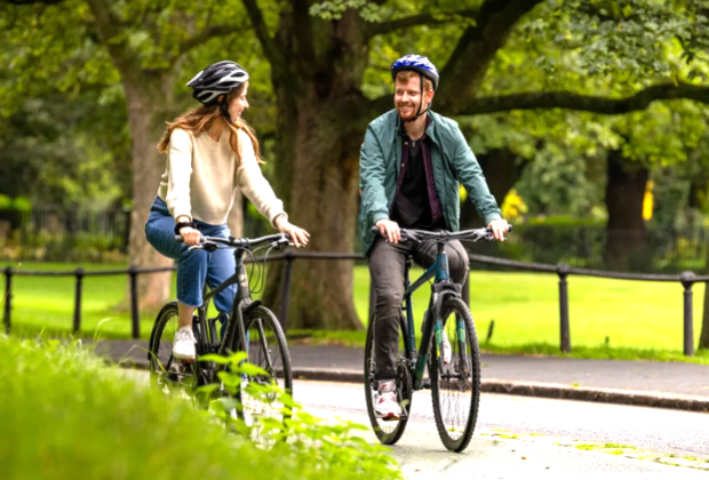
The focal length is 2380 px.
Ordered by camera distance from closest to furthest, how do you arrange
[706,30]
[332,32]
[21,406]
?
1. [21,406]
2. [706,30]
3. [332,32]

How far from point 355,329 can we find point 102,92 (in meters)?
25.6

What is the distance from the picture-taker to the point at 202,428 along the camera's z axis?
757cm

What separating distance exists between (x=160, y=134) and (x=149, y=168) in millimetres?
1463

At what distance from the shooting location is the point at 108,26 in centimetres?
3921

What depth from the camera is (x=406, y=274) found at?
12707 mm

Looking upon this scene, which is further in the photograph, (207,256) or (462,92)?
(462,92)

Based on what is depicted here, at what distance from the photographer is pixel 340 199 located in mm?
31034

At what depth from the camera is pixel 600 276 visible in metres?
24.9

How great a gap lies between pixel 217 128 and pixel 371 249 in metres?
1.14

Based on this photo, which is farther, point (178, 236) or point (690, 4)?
point (690, 4)

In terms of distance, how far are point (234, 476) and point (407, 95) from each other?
636cm

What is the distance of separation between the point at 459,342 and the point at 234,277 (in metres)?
1.17

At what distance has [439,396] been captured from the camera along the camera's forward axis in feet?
40.1

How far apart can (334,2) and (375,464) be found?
59.5ft

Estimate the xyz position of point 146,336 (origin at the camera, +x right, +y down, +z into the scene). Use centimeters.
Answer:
(-268, 125, 3069)

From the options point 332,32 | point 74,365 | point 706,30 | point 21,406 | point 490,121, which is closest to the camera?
point 21,406

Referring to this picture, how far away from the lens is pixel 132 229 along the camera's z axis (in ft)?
142

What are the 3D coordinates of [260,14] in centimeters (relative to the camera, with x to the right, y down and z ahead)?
(-117, -280, 2949)

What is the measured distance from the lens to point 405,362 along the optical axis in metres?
12.4

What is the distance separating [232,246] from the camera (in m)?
11.5

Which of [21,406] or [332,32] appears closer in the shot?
[21,406]

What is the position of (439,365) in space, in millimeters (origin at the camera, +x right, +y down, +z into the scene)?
(434, 638, 12128)
